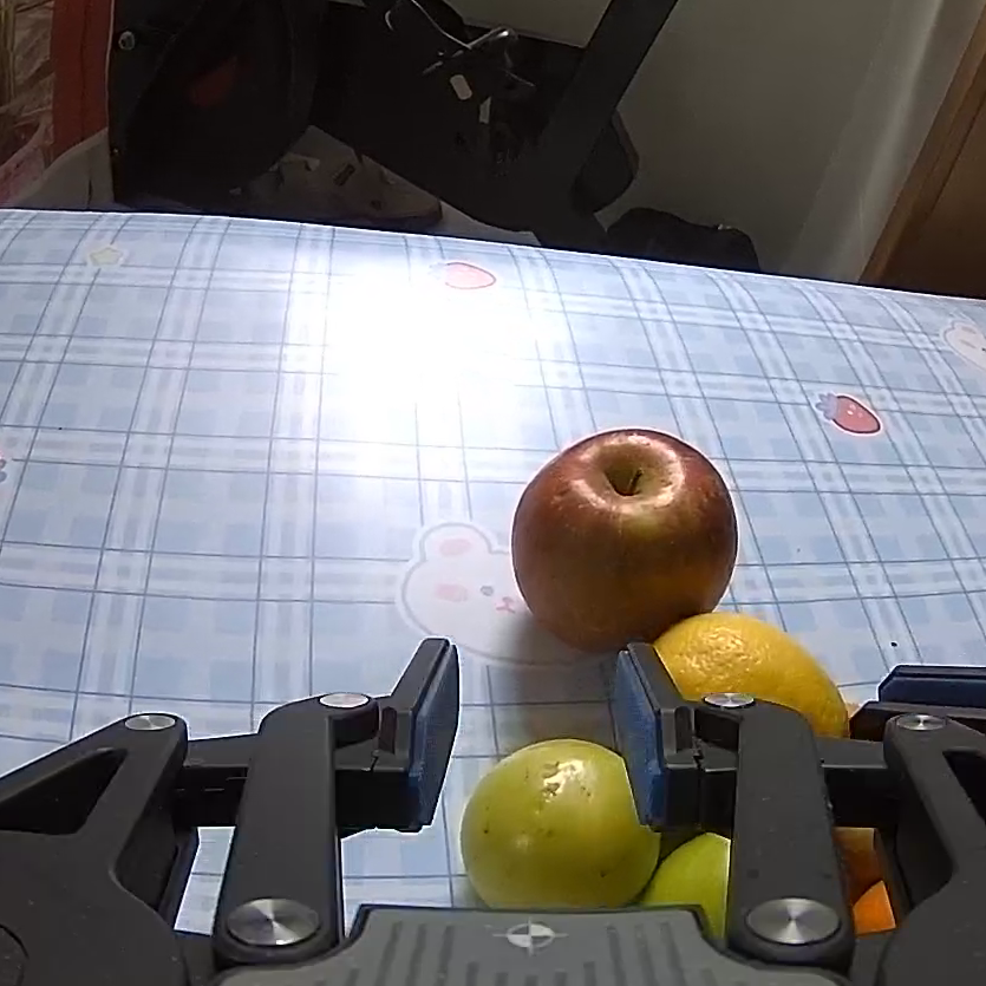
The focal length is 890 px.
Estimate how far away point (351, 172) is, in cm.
115.4
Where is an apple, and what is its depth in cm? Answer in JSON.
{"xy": [625, 524], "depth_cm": 22.8}
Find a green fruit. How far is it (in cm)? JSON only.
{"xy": [553, 833], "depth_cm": 18.2}
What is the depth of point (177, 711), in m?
0.221
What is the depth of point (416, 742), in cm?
10.6
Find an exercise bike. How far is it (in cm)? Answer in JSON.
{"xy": [232, 50], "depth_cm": 95.6}
